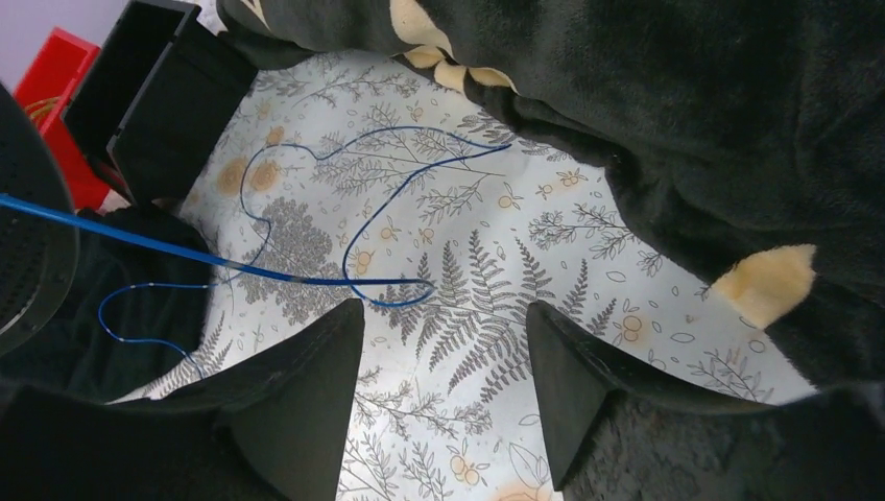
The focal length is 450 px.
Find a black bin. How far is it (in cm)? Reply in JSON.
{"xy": [164, 86], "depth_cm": 37.3}
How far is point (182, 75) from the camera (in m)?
0.382
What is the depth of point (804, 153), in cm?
14.7
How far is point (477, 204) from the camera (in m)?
0.299
